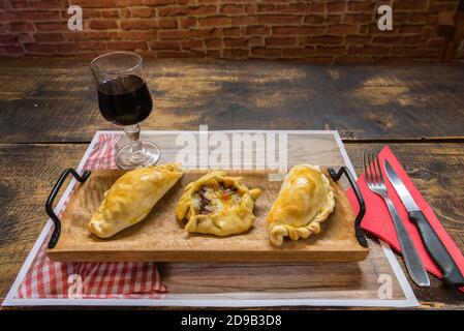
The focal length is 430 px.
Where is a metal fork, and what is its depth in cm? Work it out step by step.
Pixel: (397, 221)
Endpoints: (365, 152), (425, 286)
Apparent span = √((425 − 365)² + (286 − 152)²) = 147 px
Real span ≈ 17.3 cm
Depth = focal length × real span ÷ apparent span = 430 × 17.3 ÷ 147 = 50.6 cm
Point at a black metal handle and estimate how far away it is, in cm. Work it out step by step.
Pixel: (54, 196)
Endpoints: (49, 247), (71, 168)
Apparent span = √((71 − 49)² + (247 − 168)²) = 82 px
Real span ≈ 9.2 cm
Depth = focal length × real span ÷ apparent span = 430 × 9.2 ÷ 82 = 48.2 cm
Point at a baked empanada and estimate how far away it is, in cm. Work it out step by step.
Pixel: (132, 198)
Endpoints: (91, 232), (177, 164)
Apparent span = √((177 − 91)² + (232 − 164)²) = 110 px
Real span ≈ 13.0 cm
Depth = focal length × real span ÷ apparent span = 430 × 13.0 ÷ 110 = 50.8 cm
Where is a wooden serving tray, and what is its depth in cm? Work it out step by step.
Pixel: (199, 247)
Endpoints: (63, 226), (354, 235)
Apparent span = √((354 − 63)² + (235 − 226)²) = 291 px
Real span ≈ 32.7 cm
Depth = focal length × real span ÷ apparent span = 430 × 32.7 ÷ 291 = 48.3 cm
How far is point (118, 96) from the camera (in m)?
0.597
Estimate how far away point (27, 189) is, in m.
0.610
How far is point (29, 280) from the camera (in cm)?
48.8
